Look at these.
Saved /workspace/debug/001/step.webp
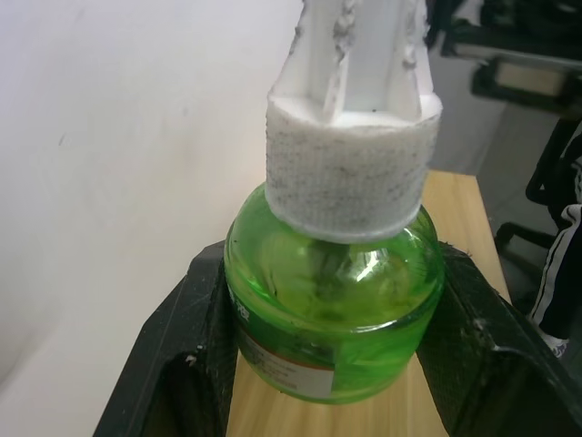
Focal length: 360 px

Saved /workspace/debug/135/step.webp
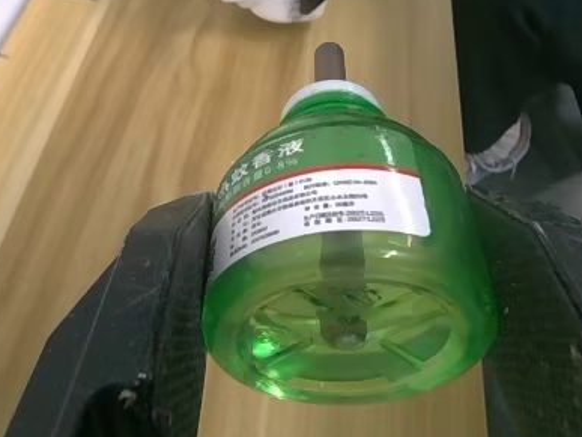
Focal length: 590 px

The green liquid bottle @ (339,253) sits 74 millimeters from the camera.
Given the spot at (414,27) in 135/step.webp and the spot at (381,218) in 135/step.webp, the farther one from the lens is the spot at (414,27) in 135/step.webp.
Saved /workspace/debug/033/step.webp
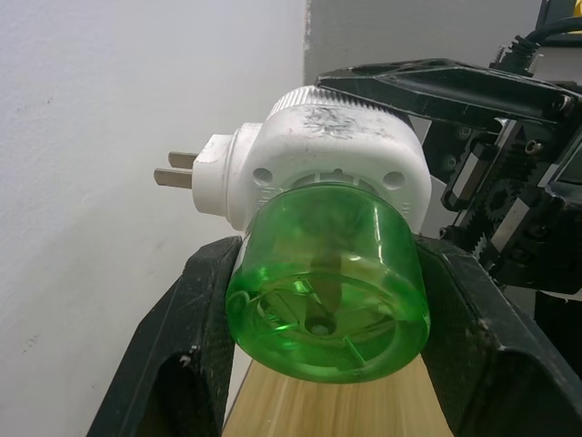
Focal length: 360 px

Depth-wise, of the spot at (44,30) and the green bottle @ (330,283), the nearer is the green bottle @ (330,283).
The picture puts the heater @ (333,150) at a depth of 83 millimeters.
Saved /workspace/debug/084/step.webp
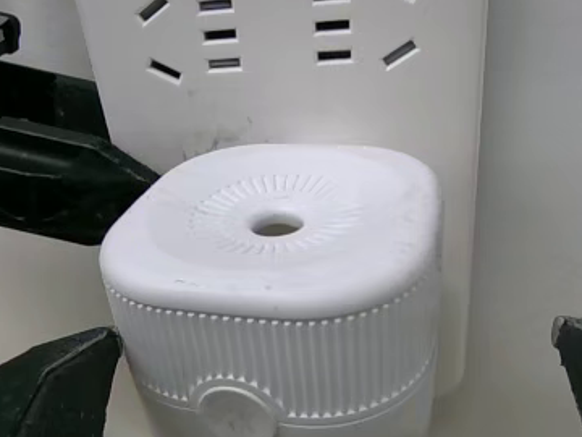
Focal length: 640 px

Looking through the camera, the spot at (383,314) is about 90 millimeters away.
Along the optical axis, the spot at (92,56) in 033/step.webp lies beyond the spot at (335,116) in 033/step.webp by 79 millimeters.
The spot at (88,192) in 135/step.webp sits 310 millimeters from the camera.
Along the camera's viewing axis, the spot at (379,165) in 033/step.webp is 84 millimeters out.
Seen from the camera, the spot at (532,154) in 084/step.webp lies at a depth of 179 millimeters.
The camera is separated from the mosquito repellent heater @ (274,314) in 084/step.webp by 87 millimeters.
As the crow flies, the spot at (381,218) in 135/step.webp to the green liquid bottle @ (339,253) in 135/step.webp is 7 millimeters.
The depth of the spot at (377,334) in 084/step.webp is 90 millimeters.
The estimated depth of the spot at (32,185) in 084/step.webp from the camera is 149 millimeters.
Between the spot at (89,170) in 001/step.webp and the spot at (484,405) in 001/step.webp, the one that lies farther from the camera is the spot at (89,170) in 001/step.webp.
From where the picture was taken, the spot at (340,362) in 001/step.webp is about 64 millimeters away.
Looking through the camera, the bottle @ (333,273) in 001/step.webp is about 60 millimeters away.
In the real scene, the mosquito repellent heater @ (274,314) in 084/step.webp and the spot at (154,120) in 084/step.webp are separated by 77 millimeters, point to point.
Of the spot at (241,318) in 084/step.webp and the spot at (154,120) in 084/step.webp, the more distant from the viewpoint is the spot at (154,120) in 084/step.webp.
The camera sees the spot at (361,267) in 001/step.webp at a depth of 60 millimeters.
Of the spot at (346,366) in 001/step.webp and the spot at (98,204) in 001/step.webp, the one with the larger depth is the spot at (98,204) in 001/step.webp.
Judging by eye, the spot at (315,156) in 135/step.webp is 83 millimeters from the camera.
